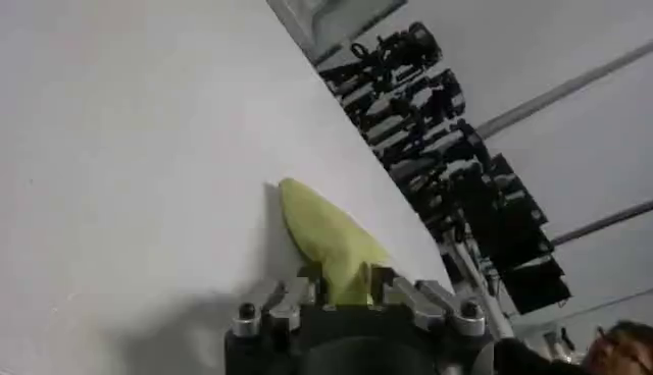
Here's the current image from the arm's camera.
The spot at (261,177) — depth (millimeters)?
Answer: 257
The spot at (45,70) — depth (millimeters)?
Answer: 141
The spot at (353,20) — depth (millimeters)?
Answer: 939
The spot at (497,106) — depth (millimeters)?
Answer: 1863
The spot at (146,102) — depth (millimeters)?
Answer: 185
